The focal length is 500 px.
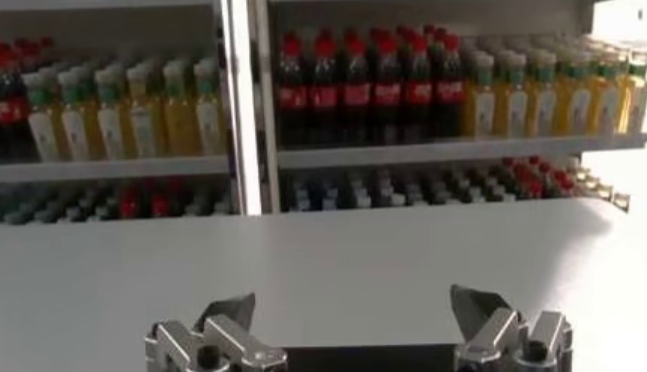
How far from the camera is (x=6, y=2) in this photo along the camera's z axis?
1036 mm

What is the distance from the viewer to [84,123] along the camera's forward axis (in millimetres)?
1113

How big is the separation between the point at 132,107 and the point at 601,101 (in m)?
1.058

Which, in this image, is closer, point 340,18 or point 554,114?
point 554,114

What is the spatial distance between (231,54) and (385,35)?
40.8 cm

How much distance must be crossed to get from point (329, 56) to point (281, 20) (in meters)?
0.331

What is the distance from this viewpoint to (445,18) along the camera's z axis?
1387 millimetres

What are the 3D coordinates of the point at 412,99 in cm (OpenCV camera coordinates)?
(20.0, -19.3, 111.6)

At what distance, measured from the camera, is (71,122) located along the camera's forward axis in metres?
1.111

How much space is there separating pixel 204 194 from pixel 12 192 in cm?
51.9

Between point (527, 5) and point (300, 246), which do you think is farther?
point (527, 5)

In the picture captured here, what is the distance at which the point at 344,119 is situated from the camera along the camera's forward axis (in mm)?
1139

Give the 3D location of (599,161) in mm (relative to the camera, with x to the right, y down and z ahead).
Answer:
(832, -74, 1460)

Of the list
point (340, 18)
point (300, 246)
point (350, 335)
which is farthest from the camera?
point (340, 18)

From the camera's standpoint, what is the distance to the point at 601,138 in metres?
1.135

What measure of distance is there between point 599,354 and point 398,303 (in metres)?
0.158

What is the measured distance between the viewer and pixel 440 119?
1.143 m

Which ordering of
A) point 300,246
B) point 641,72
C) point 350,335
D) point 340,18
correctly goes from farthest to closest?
point 340,18 → point 641,72 → point 300,246 → point 350,335

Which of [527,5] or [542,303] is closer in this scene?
[542,303]

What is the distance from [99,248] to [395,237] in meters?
0.323

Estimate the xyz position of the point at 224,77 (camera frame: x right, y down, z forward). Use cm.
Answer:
(-19.1, -21.0, 97.8)

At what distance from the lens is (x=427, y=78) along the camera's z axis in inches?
43.52

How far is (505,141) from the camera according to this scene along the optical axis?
3.697 feet
